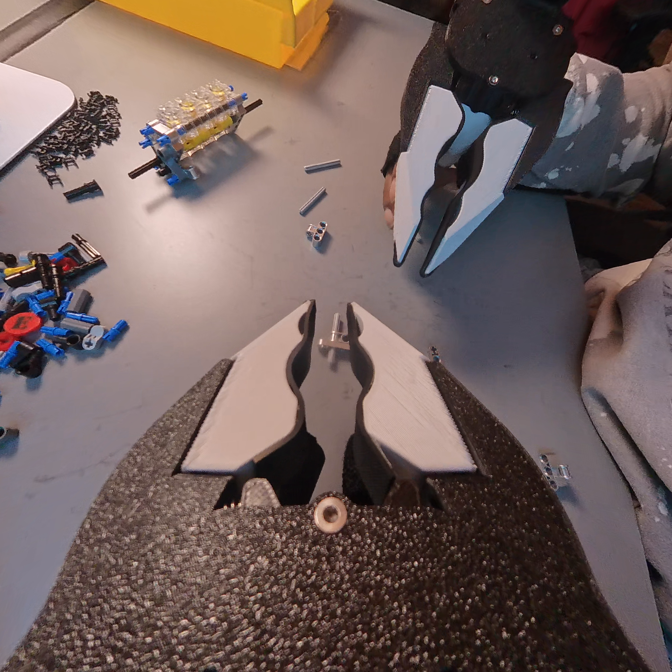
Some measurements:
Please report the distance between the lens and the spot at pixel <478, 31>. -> 16.0cm.
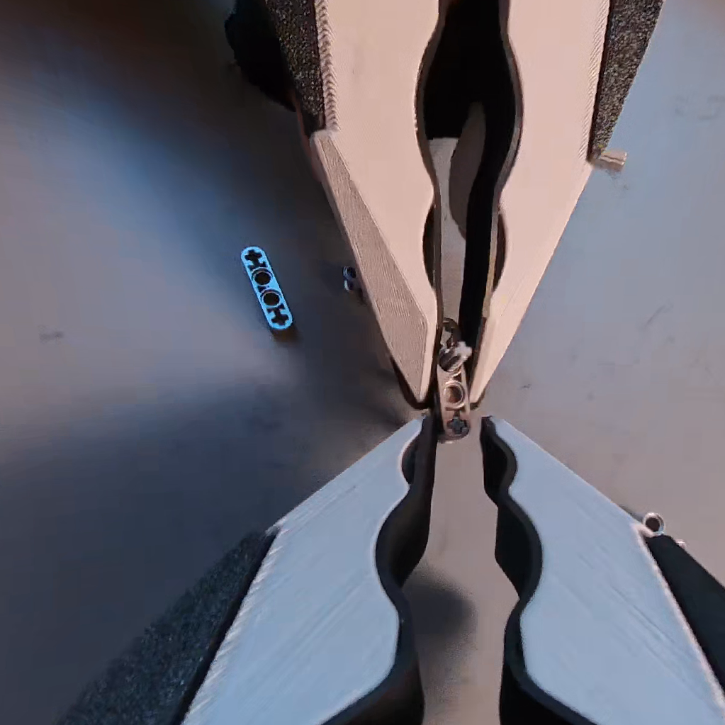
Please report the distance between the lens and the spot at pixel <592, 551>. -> 8.3cm.
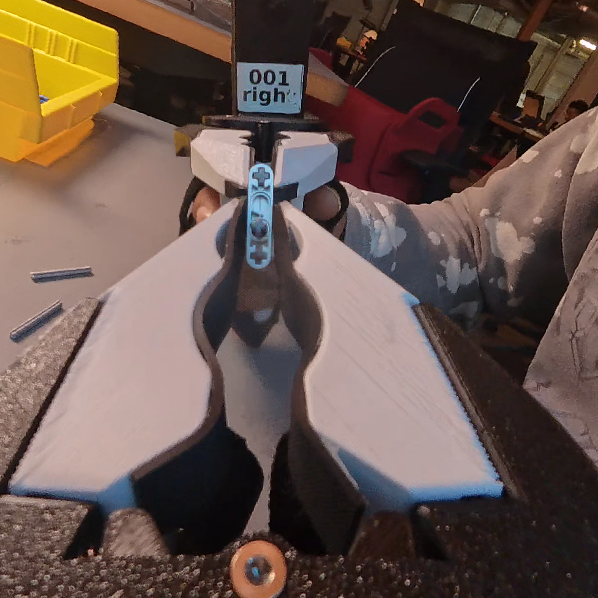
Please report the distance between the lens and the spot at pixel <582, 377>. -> 30.7cm.
